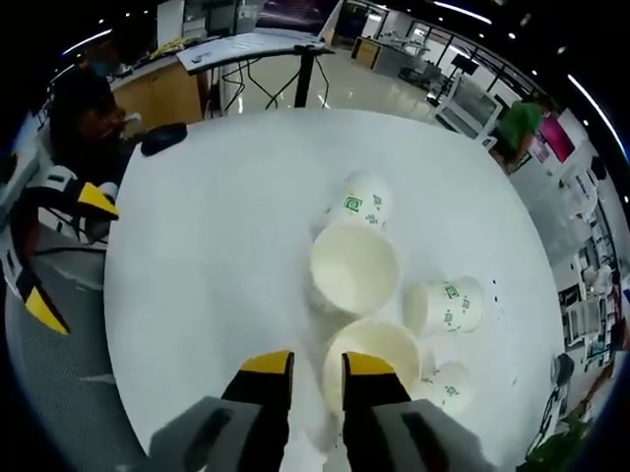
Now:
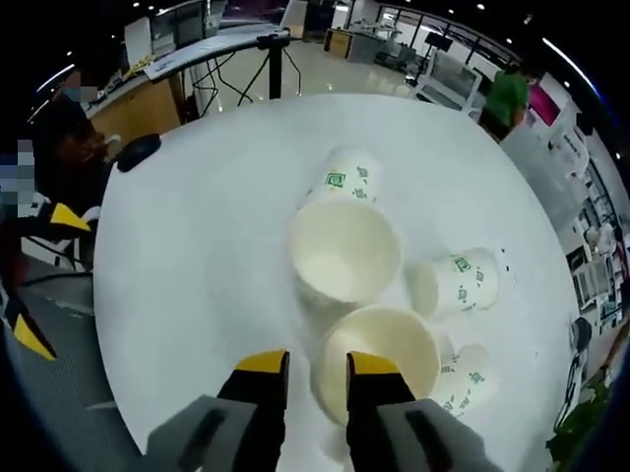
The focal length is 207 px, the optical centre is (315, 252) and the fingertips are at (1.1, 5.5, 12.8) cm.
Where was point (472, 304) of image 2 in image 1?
[456, 327]
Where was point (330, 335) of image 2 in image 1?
[332, 341]
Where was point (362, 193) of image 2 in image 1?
[374, 219]
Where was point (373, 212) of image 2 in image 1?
[382, 240]
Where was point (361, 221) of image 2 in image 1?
[371, 246]
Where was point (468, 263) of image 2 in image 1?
[457, 291]
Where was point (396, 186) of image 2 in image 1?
[404, 211]
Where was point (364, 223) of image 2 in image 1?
[373, 248]
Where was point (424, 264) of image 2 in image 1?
[420, 286]
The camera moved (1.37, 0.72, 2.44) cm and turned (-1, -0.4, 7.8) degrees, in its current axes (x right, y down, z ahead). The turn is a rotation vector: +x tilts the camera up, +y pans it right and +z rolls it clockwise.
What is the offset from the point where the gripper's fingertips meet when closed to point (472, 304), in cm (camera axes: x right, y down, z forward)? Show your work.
In image 1: (456, 327)
Lens distortion: too large to triangulate
Estimated depth ≈ 15.4 cm
Right of the camera ≈ 15.1 cm
Down from the camera ≈ 5.1 cm
From the fingertips = (right, down, depth) - fingertips = (15.1, 5.1, 15.4) - (1.1, 5.5, 12.8) = (14.0, -0.4, 2.6) cm
Would closing now pinch that exact spot? no
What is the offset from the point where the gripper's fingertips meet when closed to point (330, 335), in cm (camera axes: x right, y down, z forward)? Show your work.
In image 1: (332, 341)
Lens distortion: too large to triangulate
Estimated depth ≈ 12.3 cm
Right of the camera ≈ 0.9 cm
Down from the camera ≈ 5.2 cm
From the fingertips = (right, down, depth) - fingertips = (0.9, 5.2, 12.3) - (1.1, 5.5, 12.8) = (-0.2, -0.3, -0.5) cm
Would closing now pinch that exact spot? yes
